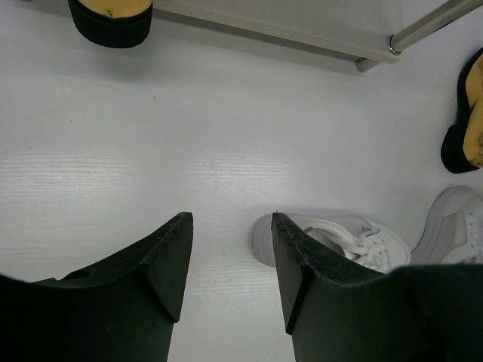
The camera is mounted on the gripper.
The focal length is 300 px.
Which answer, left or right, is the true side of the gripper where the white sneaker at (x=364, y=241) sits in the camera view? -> Right
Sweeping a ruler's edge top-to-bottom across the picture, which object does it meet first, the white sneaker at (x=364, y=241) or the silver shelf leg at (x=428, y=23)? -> The silver shelf leg
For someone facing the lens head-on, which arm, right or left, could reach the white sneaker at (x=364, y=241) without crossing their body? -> Left
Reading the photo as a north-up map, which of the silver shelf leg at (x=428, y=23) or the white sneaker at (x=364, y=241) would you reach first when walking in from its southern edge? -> The white sneaker
